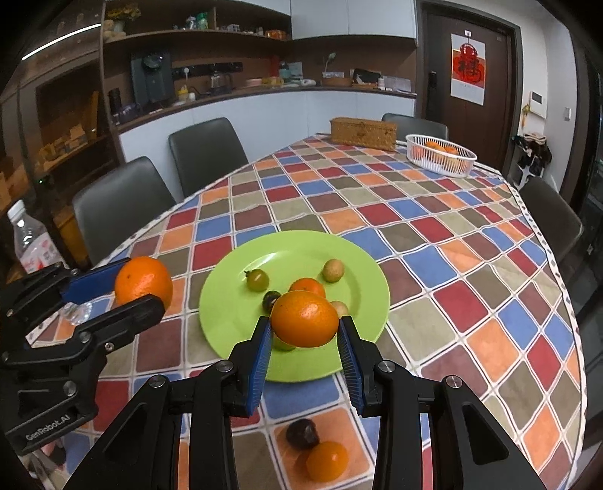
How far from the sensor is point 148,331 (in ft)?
0.78

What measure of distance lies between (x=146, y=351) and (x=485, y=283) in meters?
0.47

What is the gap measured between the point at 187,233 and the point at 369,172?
1.546ft

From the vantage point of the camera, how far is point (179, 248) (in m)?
0.36

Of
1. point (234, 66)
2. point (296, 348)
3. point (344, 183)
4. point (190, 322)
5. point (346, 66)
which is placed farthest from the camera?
point (346, 66)

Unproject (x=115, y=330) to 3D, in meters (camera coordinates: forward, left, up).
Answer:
(0.079, 0.089, -0.033)

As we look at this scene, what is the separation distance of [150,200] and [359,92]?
5.462ft

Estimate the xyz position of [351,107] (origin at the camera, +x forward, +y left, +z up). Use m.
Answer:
(1.559, -0.376, 1.225)

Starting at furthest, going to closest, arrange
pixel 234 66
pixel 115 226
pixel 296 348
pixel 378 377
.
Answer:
pixel 234 66 → pixel 115 226 → pixel 296 348 → pixel 378 377

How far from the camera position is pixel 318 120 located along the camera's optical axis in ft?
5.72

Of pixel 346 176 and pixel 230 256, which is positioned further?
pixel 346 176

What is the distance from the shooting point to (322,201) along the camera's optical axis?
0.46 metres

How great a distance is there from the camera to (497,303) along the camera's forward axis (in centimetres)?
24.1

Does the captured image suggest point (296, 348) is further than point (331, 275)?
No

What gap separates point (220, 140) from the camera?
97.2 cm

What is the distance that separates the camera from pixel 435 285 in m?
0.28

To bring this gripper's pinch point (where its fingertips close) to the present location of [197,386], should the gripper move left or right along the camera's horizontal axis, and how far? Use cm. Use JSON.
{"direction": "left", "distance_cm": 3.7}

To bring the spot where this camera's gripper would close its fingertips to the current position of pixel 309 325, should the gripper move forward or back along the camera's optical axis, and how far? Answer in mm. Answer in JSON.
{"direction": "back", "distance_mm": 20}

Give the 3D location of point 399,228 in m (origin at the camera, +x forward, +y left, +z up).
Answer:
(0.377, -0.163, 0.054)

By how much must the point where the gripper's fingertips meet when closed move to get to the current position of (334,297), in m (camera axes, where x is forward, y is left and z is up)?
(0.138, -0.033, -0.008)

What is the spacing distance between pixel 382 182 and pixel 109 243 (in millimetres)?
875

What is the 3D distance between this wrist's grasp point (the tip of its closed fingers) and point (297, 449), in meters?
0.13

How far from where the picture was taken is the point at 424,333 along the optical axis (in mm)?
227

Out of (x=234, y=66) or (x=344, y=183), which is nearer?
(x=344, y=183)

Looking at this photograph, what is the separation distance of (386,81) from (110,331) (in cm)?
218.3

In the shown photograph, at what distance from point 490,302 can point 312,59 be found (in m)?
2.35

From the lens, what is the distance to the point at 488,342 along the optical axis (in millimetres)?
202
